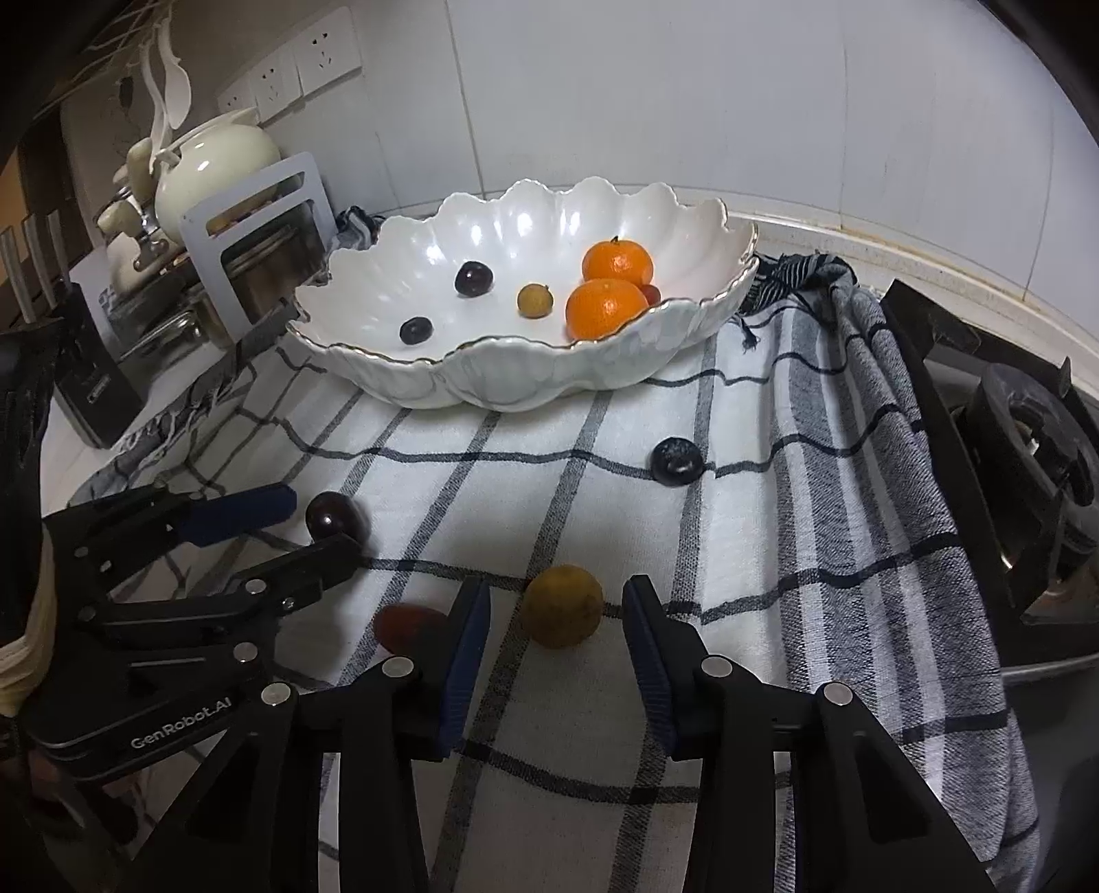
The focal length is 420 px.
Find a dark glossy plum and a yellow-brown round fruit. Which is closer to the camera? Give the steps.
Dark glossy plum: at (335, 516), depth ~ 15.9 cm
Yellow-brown round fruit: at (564, 605), depth ~ 12.5 cm
Comparison: 12.5 < 15.9
Closer: yellow-brown round fruit
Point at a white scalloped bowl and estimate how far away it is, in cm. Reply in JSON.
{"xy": [509, 339], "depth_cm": 12.9}
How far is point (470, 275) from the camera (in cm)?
28.0
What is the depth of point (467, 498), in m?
0.181
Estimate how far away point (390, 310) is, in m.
0.271
